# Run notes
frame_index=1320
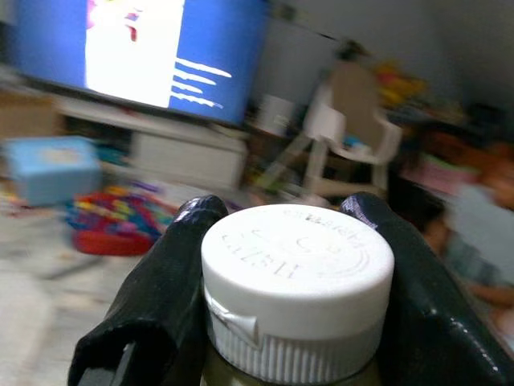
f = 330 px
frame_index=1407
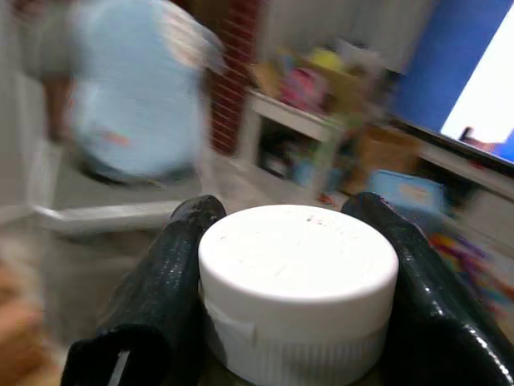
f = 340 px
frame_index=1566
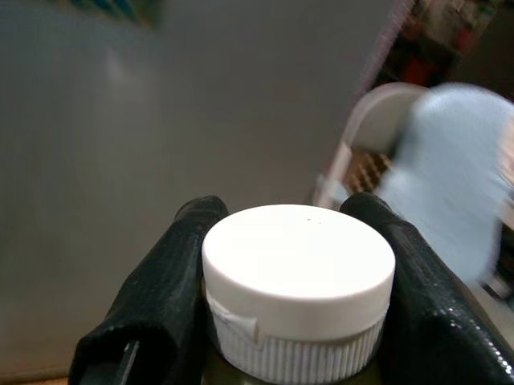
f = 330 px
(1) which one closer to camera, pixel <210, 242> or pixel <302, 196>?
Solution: pixel <210, 242>
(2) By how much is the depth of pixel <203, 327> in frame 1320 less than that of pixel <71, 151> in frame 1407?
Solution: 82.2 cm
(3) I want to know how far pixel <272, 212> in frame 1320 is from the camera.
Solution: 7.3 cm
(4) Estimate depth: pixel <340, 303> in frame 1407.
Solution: 5.4 cm
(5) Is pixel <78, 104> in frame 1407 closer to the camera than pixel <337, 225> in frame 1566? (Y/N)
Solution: N
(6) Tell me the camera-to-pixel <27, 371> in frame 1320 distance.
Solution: 80.0 cm
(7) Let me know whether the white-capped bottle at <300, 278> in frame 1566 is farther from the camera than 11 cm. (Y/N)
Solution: N
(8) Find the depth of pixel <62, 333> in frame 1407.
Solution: 86.5 cm
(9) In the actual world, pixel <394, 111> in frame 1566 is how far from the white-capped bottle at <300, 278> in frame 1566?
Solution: 80.8 cm
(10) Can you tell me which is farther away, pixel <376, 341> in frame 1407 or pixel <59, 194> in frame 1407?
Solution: pixel <59, 194> in frame 1407
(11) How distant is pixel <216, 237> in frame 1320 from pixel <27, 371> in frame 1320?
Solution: 102.7 cm
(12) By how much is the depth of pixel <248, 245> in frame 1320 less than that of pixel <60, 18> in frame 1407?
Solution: 76.8 cm
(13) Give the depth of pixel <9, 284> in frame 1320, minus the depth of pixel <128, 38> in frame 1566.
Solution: 68.1 cm
